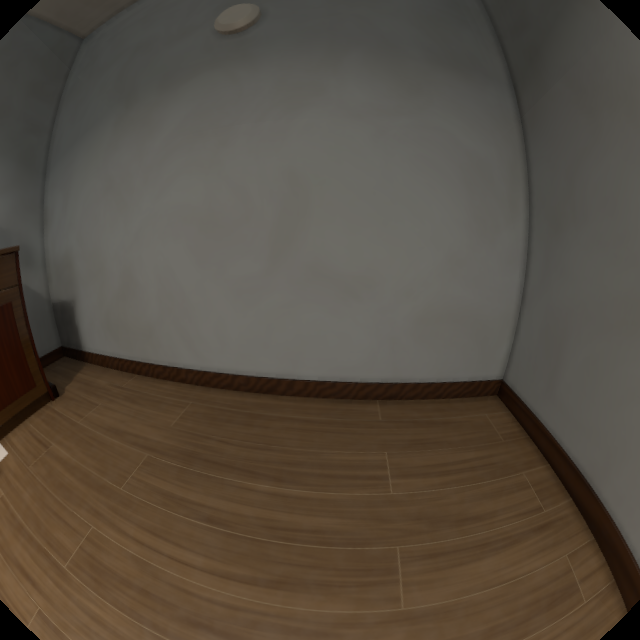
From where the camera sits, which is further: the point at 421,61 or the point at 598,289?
the point at 421,61

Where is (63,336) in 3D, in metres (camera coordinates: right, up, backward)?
(-1.783, -0.115, -1.137)

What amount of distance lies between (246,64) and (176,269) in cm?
91.4

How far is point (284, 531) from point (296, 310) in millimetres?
708

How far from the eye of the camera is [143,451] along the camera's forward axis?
2.086ft

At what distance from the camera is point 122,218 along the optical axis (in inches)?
34.07

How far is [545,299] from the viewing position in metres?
0.67

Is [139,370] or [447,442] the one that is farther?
[139,370]

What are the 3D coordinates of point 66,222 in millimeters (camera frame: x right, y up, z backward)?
(-1483, 571, -889)

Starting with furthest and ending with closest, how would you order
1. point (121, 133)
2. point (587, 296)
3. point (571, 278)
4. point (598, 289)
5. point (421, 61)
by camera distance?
point (121, 133), point (421, 61), point (571, 278), point (587, 296), point (598, 289)

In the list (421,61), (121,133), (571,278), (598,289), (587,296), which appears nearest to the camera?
(598,289)

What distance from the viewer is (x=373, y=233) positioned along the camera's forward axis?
81.4cm

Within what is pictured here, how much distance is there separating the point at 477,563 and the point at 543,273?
3.033ft

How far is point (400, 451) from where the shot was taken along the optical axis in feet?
2.34

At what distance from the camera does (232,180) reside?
79.5 cm

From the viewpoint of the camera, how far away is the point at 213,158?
30.34 inches

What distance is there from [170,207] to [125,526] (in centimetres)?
109.6

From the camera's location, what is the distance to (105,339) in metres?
1.08

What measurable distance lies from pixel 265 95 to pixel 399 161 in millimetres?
560

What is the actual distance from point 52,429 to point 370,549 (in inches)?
49.21

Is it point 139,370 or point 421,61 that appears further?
point 139,370

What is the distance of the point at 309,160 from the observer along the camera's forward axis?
755 mm

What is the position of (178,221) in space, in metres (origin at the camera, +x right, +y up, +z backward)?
(-0.560, 0.390, -0.855)
